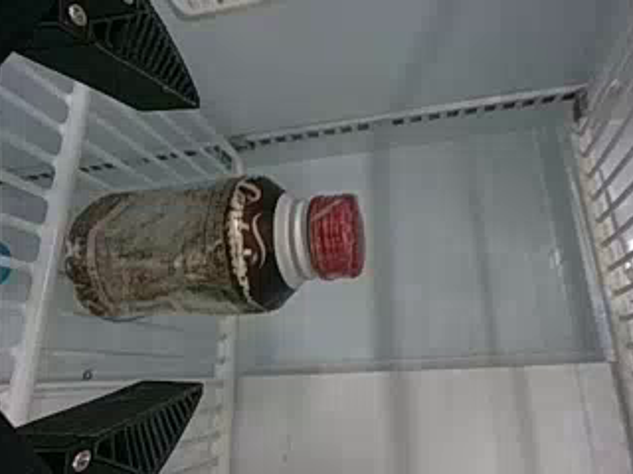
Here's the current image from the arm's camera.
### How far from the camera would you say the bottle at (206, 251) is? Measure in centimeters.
The bottle at (206, 251) has a depth from the camera of 17.2 cm.

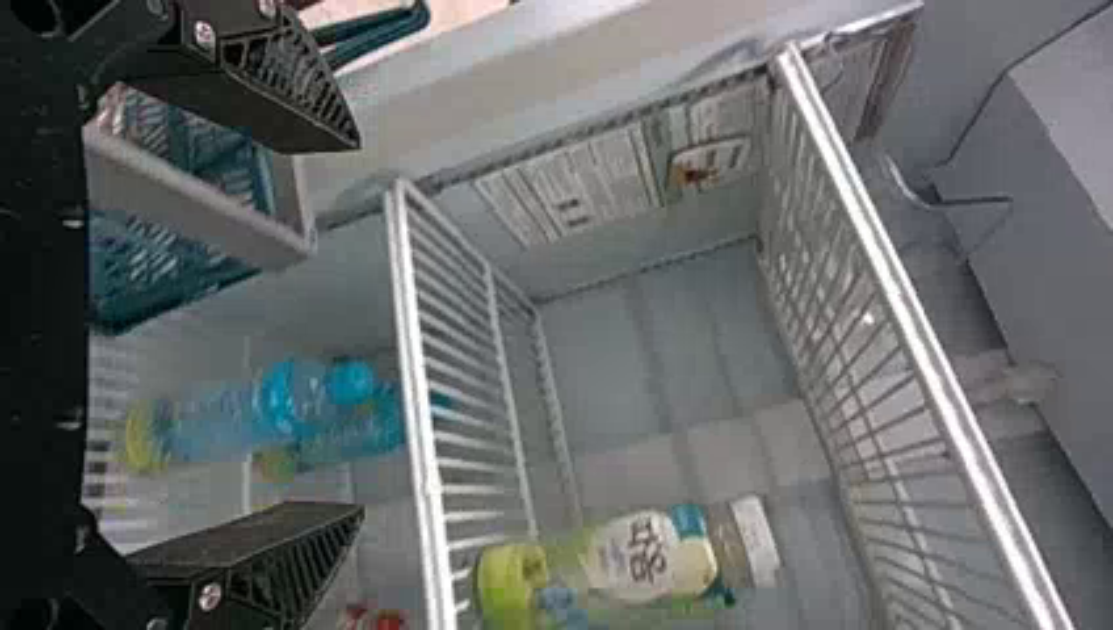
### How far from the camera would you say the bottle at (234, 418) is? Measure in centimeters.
The bottle at (234, 418) has a depth from the camera of 41.4 cm.

